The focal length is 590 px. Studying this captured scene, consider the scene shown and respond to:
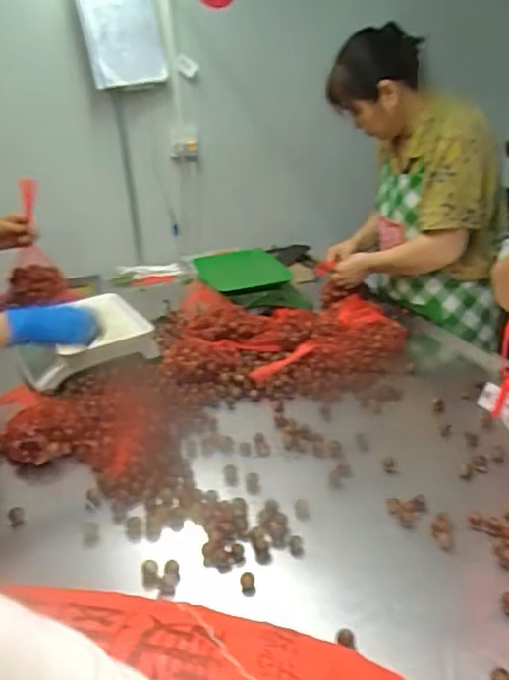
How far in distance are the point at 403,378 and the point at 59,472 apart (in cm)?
67.3

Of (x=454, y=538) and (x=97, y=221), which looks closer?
(x=454, y=538)

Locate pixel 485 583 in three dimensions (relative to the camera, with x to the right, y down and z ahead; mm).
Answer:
(292, 306, 736)

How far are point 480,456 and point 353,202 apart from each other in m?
1.021

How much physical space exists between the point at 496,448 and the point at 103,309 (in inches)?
34.15

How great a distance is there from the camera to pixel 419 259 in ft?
4.341

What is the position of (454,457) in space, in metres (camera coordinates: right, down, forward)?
(0.327, 0.192, 0.959)

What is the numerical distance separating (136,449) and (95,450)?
0.068 m

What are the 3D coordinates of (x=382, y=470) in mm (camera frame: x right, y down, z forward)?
(203, 207, 932)

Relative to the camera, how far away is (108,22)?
1494 mm

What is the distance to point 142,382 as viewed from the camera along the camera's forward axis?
4.112 feet

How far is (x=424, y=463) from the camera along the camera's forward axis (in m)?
0.960

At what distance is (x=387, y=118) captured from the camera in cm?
131.5

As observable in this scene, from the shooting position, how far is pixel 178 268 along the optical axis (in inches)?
69.21

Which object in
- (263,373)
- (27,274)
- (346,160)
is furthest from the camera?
(346,160)

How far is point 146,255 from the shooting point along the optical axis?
2.011 metres

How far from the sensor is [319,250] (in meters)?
1.977

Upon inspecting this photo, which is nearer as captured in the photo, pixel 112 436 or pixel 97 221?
pixel 112 436

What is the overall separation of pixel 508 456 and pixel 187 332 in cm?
73.0

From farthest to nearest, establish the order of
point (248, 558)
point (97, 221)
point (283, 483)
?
point (97, 221), point (283, 483), point (248, 558)

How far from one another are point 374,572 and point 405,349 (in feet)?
1.941

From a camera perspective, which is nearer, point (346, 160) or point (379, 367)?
point (379, 367)

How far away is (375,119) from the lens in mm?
1341
